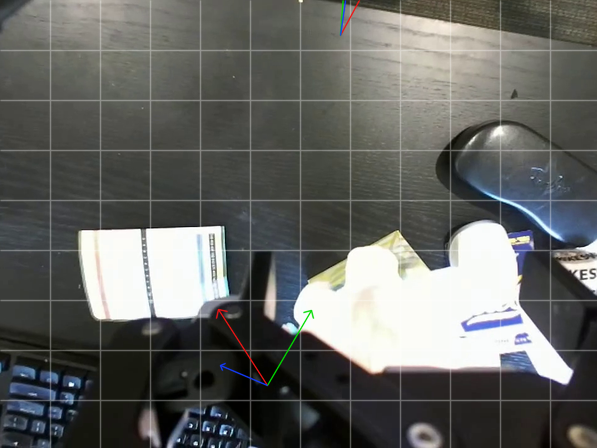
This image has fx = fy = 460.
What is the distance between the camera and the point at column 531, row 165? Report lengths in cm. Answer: 41.4 centimeters
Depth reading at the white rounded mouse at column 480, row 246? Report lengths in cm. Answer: 45.1 centimeters
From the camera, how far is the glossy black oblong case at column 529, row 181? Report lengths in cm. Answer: 41.8 centimeters
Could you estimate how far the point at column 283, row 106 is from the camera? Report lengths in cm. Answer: 45.2 centimeters
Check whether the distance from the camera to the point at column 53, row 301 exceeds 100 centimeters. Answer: Nope
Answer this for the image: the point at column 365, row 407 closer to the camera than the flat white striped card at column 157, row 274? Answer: Yep
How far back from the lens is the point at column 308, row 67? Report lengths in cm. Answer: 44.4 centimeters
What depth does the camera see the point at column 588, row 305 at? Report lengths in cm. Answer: 12.2 centimeters
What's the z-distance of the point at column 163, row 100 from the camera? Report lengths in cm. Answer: 45.4 centimeters
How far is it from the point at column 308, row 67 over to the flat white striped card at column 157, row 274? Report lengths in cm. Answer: 26.2 centimeters
